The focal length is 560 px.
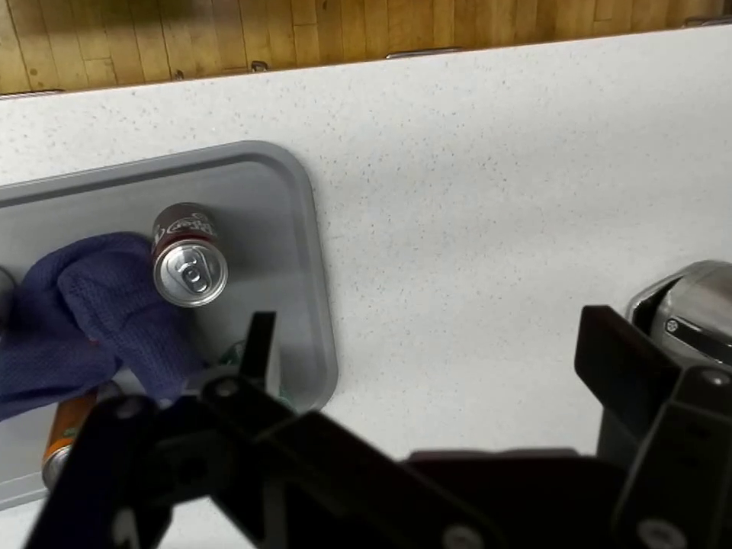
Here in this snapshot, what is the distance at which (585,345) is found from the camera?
0.161 m

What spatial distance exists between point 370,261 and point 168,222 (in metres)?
0.214

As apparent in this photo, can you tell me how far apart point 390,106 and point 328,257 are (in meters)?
0.156

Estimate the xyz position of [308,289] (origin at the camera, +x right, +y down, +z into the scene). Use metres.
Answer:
(-0.058, 0.015, 0.557)

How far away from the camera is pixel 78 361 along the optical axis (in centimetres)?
49.4

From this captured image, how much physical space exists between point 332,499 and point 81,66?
1.345 metres

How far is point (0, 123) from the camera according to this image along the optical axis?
41.7 cm

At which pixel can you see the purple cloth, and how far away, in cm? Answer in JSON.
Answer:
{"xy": [94, 313], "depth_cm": 42.9}

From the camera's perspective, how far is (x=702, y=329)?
2.153 feet

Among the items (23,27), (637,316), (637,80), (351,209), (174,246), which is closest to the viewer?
(174,246)

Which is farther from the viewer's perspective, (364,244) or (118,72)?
(118,72)

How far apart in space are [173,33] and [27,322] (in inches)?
37.58

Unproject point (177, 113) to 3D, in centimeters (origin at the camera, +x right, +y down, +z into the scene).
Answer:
(-16.0, -13.6, 46.0)

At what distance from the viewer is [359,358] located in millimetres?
614

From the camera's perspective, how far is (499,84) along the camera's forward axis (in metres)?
0.551

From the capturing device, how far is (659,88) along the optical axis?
2.022 ft

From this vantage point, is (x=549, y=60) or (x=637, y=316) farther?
(x=637, y=316)

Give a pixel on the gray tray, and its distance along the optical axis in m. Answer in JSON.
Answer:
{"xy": [261, 191], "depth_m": 0.506}

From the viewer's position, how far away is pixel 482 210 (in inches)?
23.50
